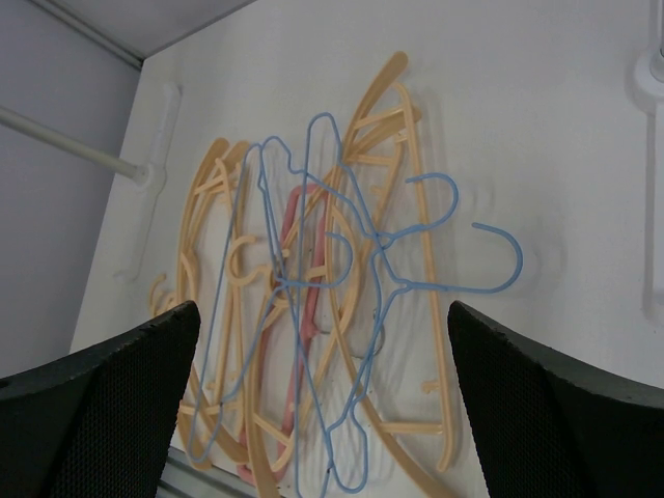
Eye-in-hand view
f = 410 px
Q1. Please tell me the depth of the spot at <480, 217> as seen from the camera. [centimeters] Just the number.
A1. 37.0

Q2. Depth-wise, which is further back, the spot at <523, 429> or the spot at <227, 433>?
A2. spot at <227, 433>

Q3. The spot at <139, 82> or the spot at <571, 396>, which one's closer?
A3. spot at <571, 396>

